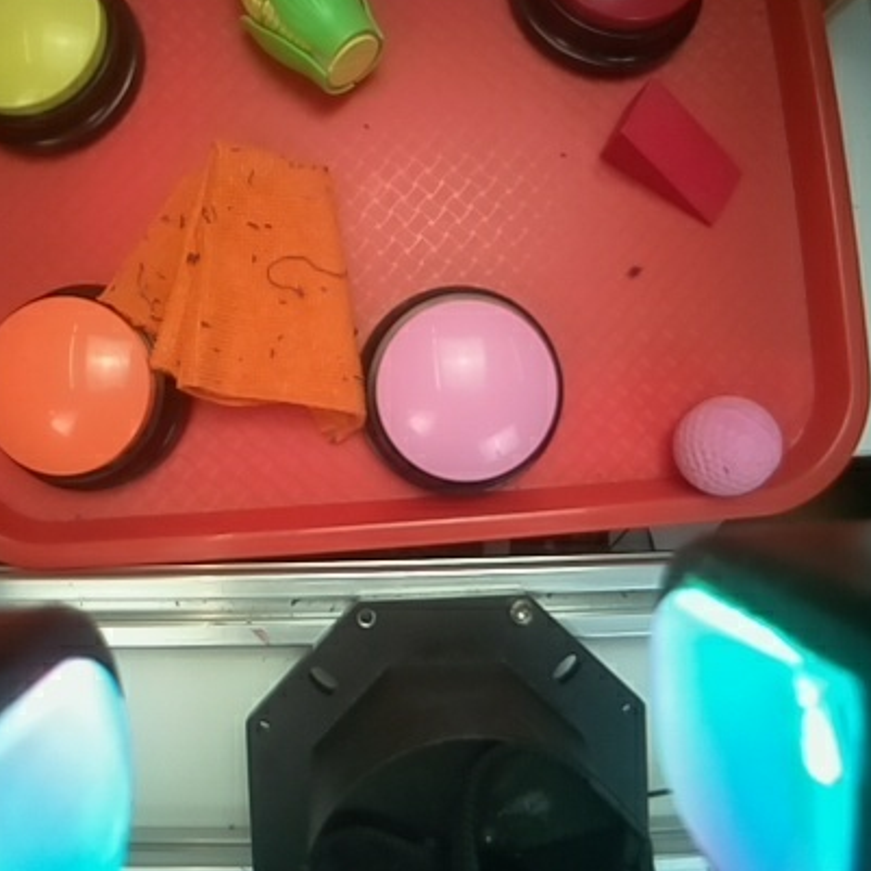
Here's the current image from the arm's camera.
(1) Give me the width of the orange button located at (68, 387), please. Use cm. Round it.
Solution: 7 cm
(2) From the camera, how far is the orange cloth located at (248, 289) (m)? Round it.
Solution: 0.28 m
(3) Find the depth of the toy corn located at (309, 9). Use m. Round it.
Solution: 0.27 m
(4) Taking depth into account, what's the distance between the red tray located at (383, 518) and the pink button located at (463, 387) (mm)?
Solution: 64 mm
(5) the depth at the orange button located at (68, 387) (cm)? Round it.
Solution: 27 cm
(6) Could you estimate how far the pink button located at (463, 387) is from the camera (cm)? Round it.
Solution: 27 cm
